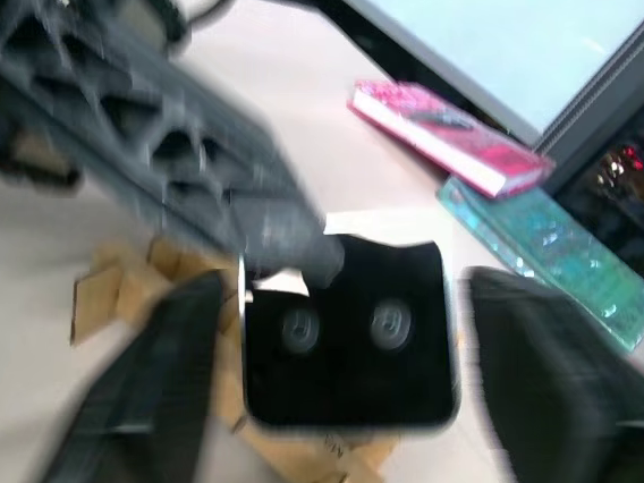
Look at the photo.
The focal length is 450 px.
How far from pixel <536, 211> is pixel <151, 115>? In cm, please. roughly 56.3 centimeters
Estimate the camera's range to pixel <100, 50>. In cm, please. roughly 7.9 centimeters
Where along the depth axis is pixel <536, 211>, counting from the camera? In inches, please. roughly 22.1 inches
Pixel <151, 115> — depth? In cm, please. roughly 8.2 centimeters
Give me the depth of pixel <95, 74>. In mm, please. roughly 80 millimeters
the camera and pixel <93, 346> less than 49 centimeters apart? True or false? true
